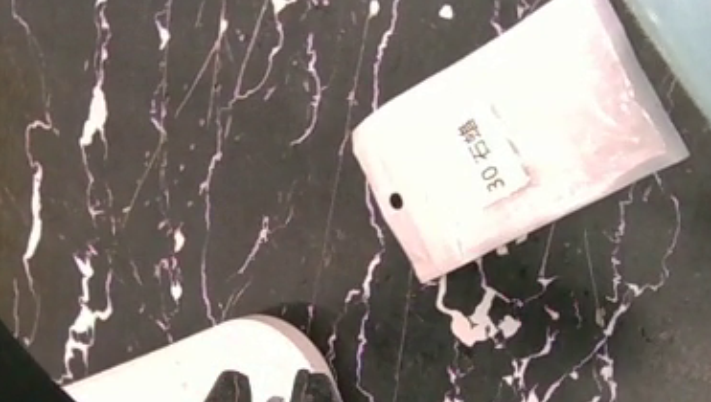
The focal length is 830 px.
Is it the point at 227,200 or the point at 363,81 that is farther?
the point at 227,200

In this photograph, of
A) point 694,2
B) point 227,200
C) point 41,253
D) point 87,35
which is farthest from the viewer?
point 41,253

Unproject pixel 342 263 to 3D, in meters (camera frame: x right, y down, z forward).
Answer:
(-0.005, 0.023, 0.305)

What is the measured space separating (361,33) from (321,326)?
0.353 feet

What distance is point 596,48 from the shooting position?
0.25 meters

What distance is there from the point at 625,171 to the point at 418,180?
0.216 ft

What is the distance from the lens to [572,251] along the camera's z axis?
261mm

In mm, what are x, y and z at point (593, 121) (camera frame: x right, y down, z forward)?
(70, -23, 252)

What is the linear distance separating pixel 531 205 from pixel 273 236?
105mm

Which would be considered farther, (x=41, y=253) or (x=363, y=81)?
(x=41, y=253)

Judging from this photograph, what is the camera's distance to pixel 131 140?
354 millimetres

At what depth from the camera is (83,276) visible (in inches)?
14.94

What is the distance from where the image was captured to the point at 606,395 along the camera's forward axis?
26.0cm

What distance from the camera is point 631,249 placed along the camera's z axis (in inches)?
9.91

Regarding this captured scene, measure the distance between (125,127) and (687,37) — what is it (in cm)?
28.7

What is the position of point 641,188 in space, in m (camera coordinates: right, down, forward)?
(0.083, -0.003, 0.249)

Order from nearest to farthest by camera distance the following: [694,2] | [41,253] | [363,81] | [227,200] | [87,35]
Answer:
[694,2] → [363,81] → [227,200] → [87,35] → [41,253]

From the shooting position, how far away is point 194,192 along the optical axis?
339 mm

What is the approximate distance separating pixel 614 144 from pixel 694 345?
0.06 metres

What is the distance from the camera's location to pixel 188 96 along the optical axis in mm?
334

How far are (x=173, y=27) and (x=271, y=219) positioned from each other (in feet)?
0.28

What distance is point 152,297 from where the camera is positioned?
357 millimetres
